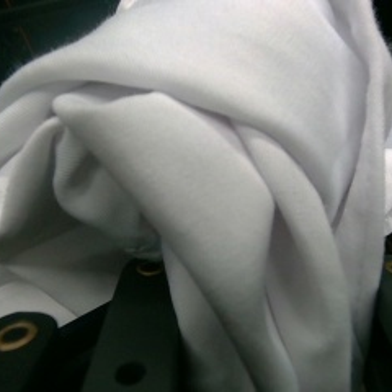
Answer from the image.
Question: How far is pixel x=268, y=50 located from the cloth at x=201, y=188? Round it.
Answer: approximately 3 centimetres

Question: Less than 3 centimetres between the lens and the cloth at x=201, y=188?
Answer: no

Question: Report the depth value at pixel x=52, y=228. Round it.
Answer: approximately 8 centimetres

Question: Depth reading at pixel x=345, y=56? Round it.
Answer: approximately 7 centimetres

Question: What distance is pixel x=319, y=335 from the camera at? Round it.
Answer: approximately 6 centimetres

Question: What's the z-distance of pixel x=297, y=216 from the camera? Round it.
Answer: approximately 6 centimetres

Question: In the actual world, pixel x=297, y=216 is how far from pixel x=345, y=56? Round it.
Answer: approximately 4 centimetres

